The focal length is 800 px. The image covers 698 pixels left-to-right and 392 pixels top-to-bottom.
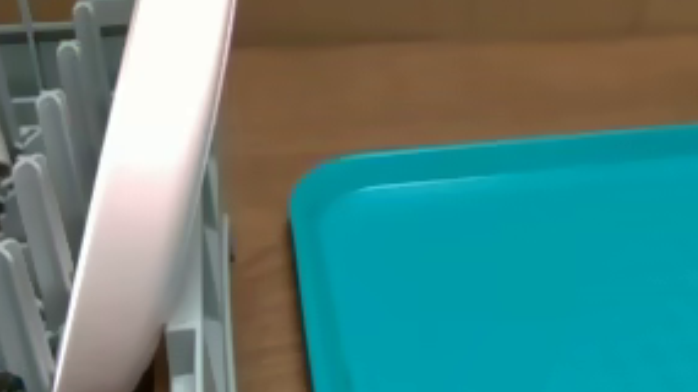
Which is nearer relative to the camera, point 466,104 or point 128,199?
point 128,199

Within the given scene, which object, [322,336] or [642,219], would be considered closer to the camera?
[322,336]

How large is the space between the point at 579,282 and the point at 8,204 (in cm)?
26.0

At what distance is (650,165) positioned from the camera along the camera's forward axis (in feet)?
1.518

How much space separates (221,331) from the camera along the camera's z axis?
259 mm

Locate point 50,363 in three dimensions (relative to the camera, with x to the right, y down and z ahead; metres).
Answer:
(-0.099, 0.055, 0.279)

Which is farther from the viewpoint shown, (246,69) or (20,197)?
(246,69)

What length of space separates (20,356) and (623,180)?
1.068ft

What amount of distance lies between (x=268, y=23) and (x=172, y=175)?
43.9cm

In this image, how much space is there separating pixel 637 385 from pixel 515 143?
6.74 inches

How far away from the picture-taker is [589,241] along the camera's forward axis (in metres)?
0.402

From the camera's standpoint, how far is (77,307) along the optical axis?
18.9cm

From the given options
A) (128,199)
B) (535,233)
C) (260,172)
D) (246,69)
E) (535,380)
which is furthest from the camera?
(246,69)

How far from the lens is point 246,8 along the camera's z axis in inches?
23.35

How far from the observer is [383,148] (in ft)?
1.597

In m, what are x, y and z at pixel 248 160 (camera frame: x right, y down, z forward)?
(-0.058, -0.022, 0.474)

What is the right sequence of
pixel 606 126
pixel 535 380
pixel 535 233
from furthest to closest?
pixel 606 126, pixel 535 233, pixel 535 380

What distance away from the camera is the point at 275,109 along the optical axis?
1.742 feet

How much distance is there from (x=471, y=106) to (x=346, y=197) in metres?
0.139

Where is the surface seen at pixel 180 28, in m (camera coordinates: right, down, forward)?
(-0.038, -0.038, 0.182)

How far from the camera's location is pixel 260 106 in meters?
0.531

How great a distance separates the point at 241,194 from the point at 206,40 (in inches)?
10.34

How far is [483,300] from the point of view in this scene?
1.203 ft
